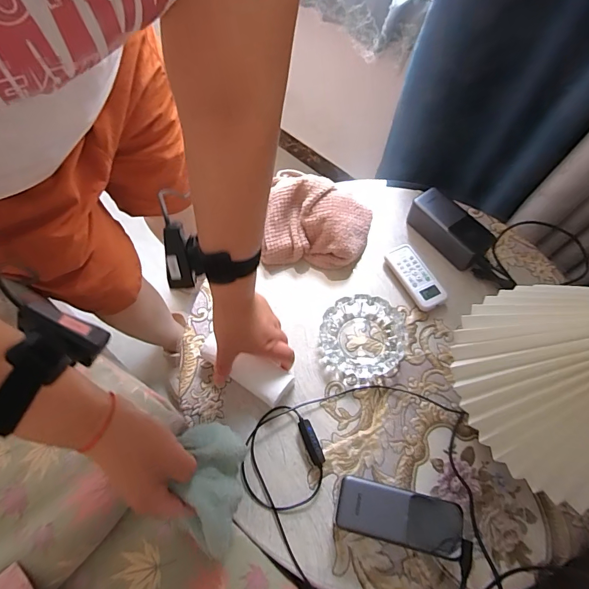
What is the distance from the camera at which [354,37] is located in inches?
32.03

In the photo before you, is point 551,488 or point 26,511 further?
point 26,511

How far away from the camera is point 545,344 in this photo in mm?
336

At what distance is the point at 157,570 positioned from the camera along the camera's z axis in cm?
40.5

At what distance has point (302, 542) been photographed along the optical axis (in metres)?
0.445

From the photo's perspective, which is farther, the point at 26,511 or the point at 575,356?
the point at 26,511

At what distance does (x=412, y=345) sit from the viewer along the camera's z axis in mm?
548

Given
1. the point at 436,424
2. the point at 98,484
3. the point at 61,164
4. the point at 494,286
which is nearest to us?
the point at 98,484

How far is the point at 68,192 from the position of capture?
45.5 cm

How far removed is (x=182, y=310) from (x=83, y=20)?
0.960m

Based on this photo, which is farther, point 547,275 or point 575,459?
point 547,275

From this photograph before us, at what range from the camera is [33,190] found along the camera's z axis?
1.415 ft

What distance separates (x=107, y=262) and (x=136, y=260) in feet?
0.367

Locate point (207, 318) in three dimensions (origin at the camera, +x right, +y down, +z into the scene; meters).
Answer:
(-0.130, 0.035, 0.578)

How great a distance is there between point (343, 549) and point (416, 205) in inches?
19.09

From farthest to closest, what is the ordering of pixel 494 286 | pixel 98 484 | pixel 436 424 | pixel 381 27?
pixel 381 27, pixel 494 286, pixel 436 424, pixel 98 484

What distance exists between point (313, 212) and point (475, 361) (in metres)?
0.310

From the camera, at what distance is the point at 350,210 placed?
0.593 m

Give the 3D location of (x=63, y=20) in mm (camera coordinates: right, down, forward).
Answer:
(-108, -129, 181)

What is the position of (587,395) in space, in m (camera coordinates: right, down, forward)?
(0.228, 0.078, 0.300)

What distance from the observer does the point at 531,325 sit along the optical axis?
14.06 inches

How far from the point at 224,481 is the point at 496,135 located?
0.730 meters

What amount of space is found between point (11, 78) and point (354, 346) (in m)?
0.465
